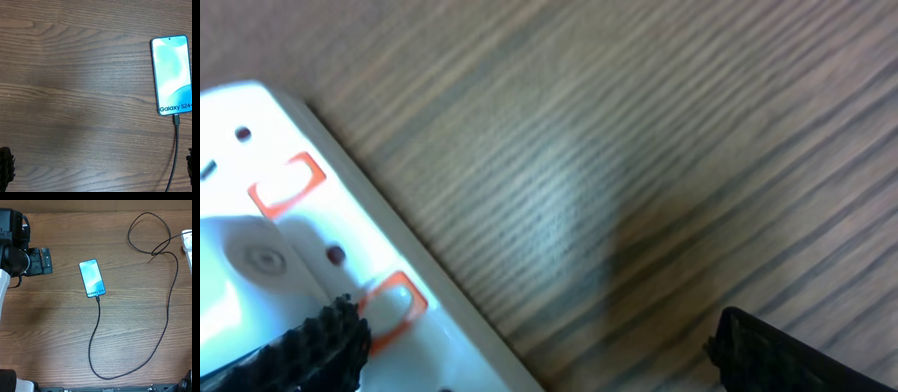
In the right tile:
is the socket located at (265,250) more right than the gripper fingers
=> No.
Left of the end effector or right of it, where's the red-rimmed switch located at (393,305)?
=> Left.
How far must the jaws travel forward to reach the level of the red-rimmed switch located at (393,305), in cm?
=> 1.0 centimeters.
